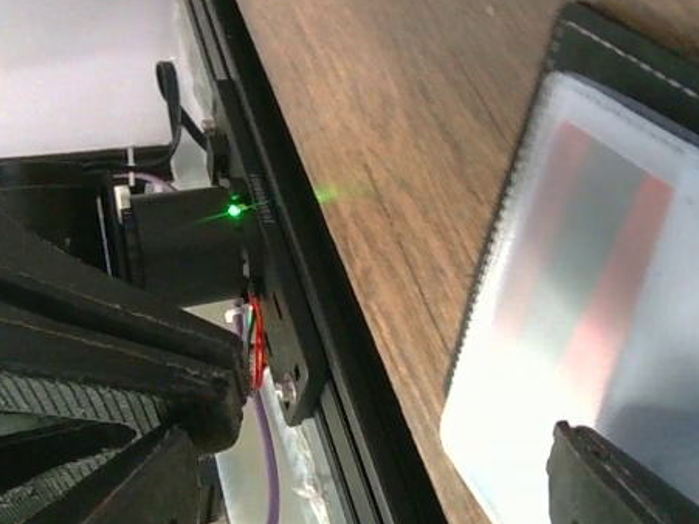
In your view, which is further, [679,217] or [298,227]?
[298,227]

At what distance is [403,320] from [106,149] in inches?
22.59

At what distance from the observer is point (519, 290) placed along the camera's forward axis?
0.102 metres

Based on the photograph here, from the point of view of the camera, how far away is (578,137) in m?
0.088

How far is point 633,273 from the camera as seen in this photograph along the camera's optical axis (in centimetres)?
8.1

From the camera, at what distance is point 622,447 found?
88 millimetres

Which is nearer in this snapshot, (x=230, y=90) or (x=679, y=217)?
(x=679, y=217)

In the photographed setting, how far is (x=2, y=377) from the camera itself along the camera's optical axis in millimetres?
83

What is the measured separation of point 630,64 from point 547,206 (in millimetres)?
26

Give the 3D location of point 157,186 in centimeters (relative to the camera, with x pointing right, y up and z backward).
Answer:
(-20.6, 8.1, -65.0)

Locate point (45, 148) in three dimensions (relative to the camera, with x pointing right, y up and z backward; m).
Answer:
(-0.321, 0.120, -0.639)

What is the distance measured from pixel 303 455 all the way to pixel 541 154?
0.838ft

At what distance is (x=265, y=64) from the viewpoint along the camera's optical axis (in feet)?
0.941

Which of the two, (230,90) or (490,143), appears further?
(230,90)

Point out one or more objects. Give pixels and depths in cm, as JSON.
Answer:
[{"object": "black frame rail", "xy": [335, 380], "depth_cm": 25.8}]

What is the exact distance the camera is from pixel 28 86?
1.865 feet

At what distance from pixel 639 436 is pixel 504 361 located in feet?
0.093

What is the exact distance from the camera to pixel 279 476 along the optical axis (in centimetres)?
38.8
